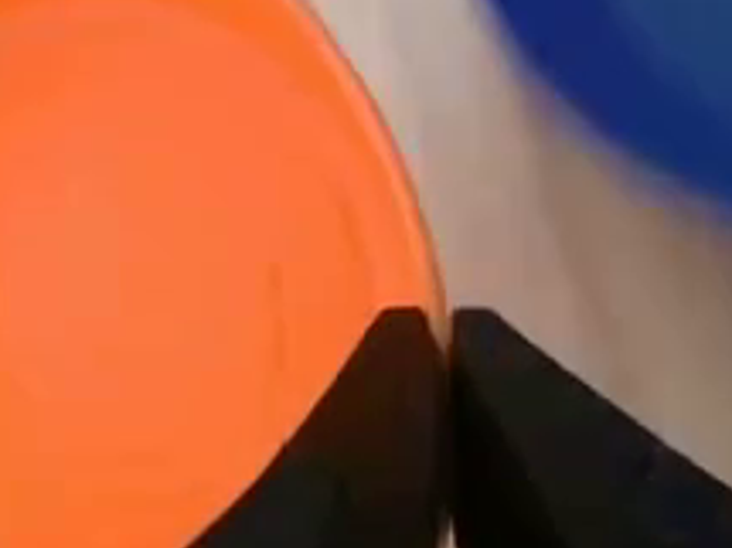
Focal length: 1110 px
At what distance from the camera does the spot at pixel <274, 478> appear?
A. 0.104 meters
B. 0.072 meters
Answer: B
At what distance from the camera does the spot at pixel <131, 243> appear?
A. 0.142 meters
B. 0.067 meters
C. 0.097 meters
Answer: A
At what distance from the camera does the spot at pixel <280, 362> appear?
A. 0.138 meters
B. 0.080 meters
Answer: A
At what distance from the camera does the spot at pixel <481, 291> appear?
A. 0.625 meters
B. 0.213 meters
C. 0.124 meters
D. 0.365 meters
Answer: B
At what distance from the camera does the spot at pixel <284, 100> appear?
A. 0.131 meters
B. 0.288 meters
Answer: A
